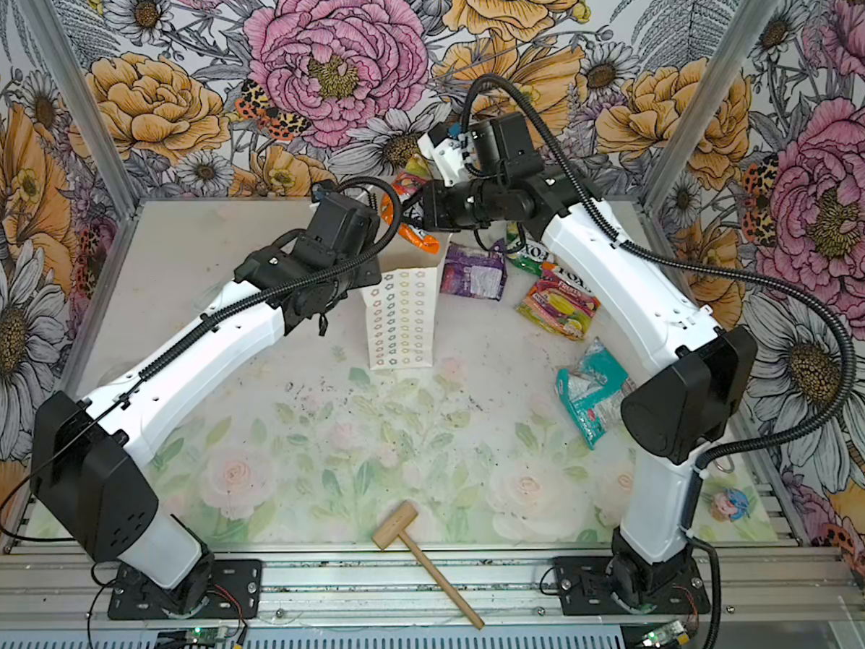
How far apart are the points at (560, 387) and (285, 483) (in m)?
0.471
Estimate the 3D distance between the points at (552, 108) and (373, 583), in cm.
89.2
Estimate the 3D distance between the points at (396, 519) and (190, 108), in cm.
83.3
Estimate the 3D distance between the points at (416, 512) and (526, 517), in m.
0.164
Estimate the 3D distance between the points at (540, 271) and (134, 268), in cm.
82.5
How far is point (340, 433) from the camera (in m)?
0.903
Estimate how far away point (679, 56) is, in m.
1.014
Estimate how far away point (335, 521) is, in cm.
81.7
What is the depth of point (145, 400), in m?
0.449
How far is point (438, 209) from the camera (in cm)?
70.7
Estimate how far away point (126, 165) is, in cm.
120.2
